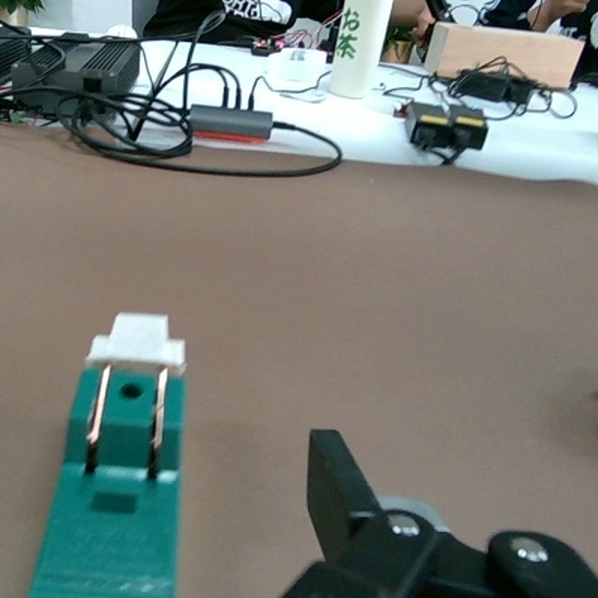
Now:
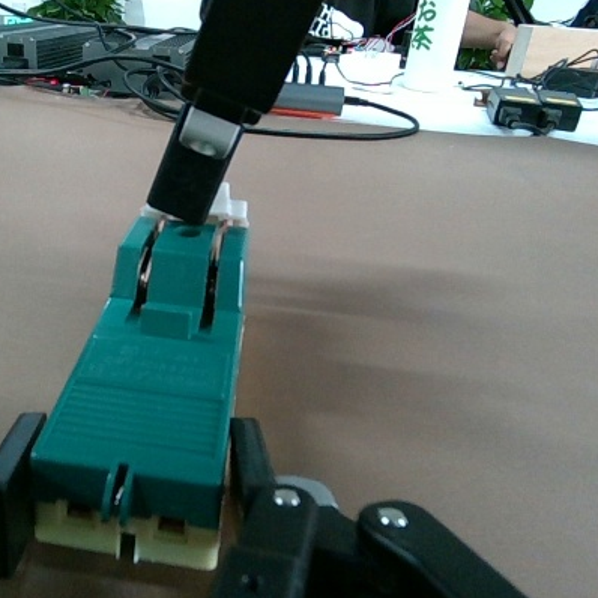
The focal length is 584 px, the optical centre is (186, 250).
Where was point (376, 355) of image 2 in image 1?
[296, 468]
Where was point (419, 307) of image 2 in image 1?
[335, 404]
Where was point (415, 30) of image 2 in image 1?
[340, 36]
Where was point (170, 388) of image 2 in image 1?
[118, 577]
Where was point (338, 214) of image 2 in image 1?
[265, 284]
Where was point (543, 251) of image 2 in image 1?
[444, 322]
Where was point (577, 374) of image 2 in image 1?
[463, 476]
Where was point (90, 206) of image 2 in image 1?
[29, 289]
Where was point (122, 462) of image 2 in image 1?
out of view
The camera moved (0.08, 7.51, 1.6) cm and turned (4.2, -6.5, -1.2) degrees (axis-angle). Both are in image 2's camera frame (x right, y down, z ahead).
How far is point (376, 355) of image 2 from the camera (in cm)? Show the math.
In image 1: (296, 468)
Lens distortion: small
Without the rotation = (296, 468) rotated by (-4.2, 6.5, 1.2) degrees = (366, 529)
Shift in y = 529 - 355 = 174 px
Pixels from centre = 529 - 250 = 279 px
Depth = (focal length × move down - pixels from centre × move ahead) / shift = (584 × 7.51 - 279 × 1.6) / 174 = (4385.84 - 446.4) / 174 = 3939.44 / 174 = 22.6 cm
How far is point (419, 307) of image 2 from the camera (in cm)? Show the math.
In image 1: (335, 404)
Lens distortion: small
Without the rotation = (335, 404) rotated by (-4.2, 6.5, 1.2) degrees = (408, 461)
Shift in y = 461 - 307 = 154 px
Pixels from centre = 461 - 250 = 211 px
Depth = (focal length × move down - pixels from centre × move ahead) / shift = (584 × 7.51 - 211 × 1.6) / 154 = (4385.84 - 337.6) / 154 = 4048.24 / 154 = 26.3 cm
